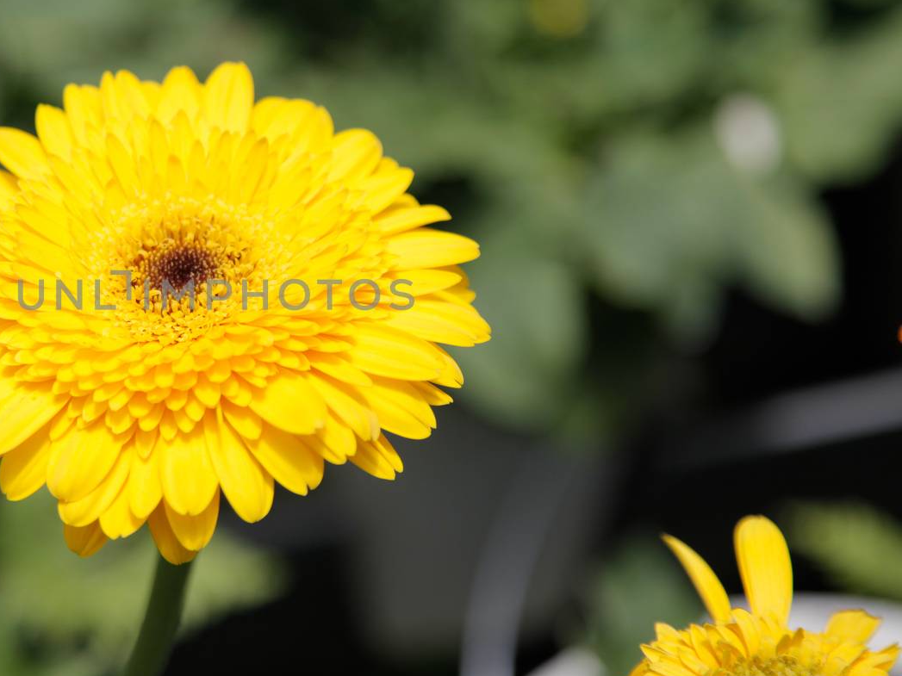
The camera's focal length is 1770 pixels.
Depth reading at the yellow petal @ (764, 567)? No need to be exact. 11 inches
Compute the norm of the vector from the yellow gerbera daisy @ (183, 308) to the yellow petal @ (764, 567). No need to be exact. 4 inches
